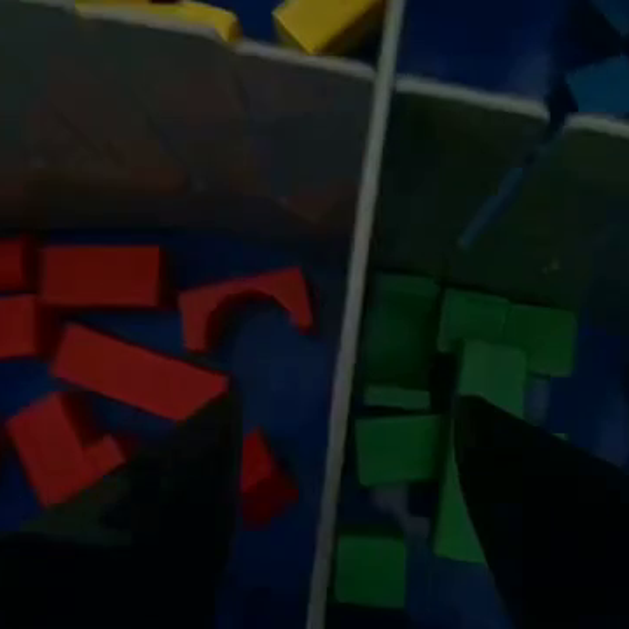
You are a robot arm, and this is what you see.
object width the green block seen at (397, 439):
1.4 in
